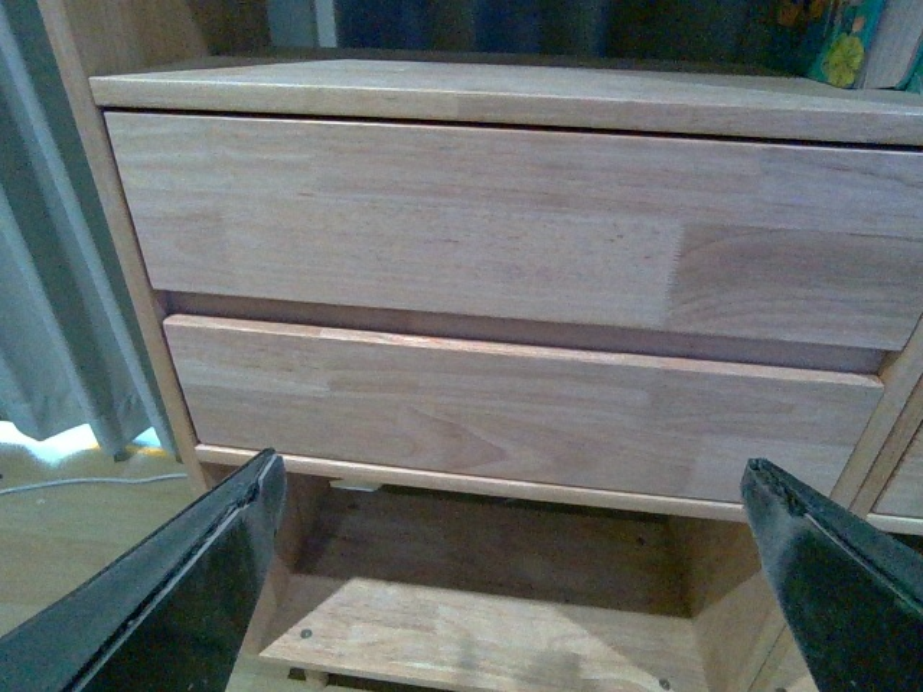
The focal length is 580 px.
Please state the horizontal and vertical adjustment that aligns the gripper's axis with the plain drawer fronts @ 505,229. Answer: Right by 2.0 centimetres / down by 4.7 centimetres
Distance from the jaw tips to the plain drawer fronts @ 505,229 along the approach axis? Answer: Roughly 28.3 centimetres
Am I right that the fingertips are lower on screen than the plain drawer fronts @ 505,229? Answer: Yes
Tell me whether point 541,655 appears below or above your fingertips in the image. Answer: Below
